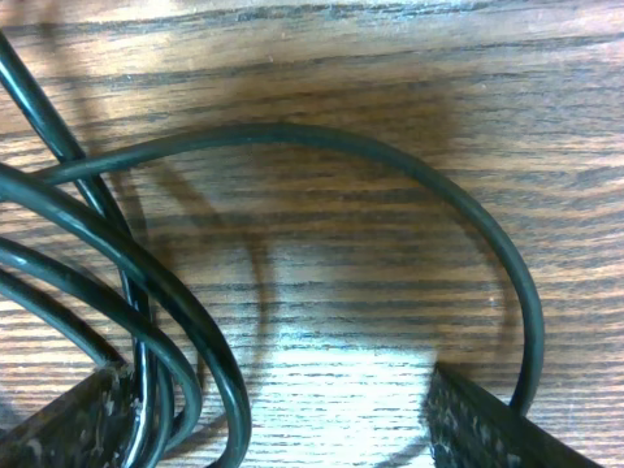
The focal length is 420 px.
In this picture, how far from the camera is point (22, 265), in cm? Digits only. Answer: 8.7
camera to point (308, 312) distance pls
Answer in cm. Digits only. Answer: 9.5
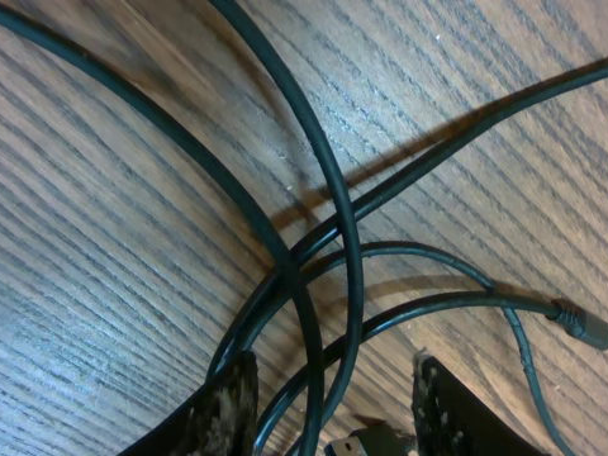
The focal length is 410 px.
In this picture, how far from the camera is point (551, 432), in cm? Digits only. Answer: 16.0
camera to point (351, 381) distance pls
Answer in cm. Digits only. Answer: 13.6
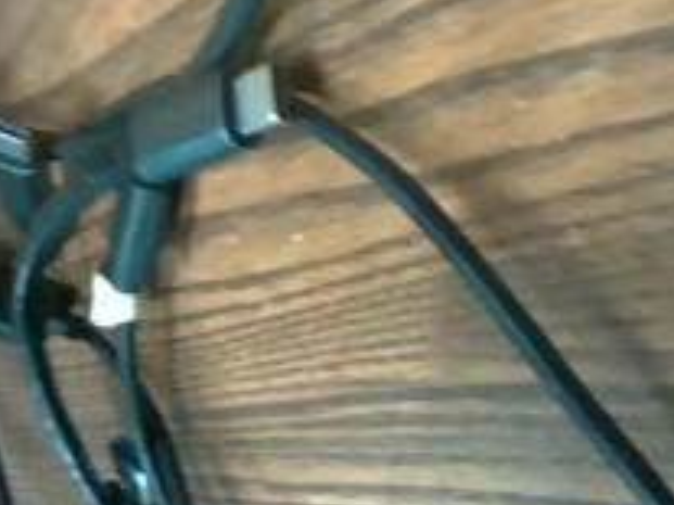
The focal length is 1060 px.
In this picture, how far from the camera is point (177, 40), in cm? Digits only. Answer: 16.2
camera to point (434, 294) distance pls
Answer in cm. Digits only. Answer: 13.7
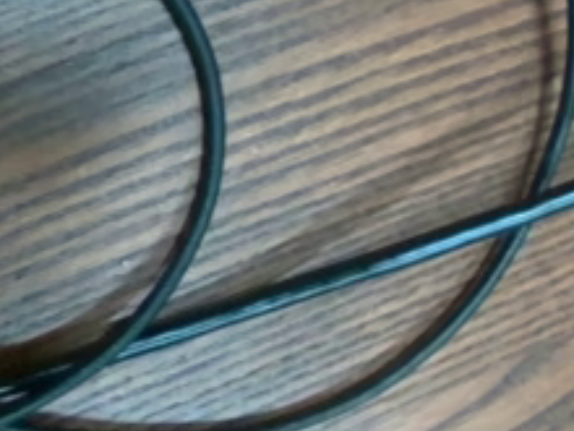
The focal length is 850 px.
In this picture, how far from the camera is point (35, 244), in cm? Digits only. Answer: 14.4
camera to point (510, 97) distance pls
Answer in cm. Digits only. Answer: 17.4
